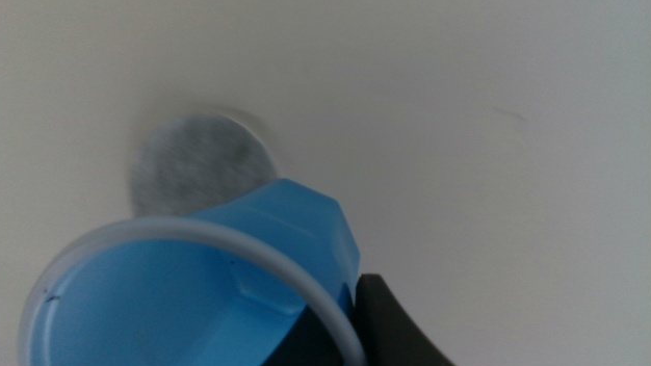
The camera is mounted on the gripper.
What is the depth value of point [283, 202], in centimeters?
Roughly 24.6 cm.
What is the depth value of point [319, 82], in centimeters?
Roughly 24.8 cm.
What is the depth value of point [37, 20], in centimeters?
Roughly 27.3 cm.
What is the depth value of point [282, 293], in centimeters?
Roughly 15.4 cm.
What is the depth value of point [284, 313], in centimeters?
Roughly 15.4 cm.
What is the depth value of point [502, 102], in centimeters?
Roughly 23.6 cm.
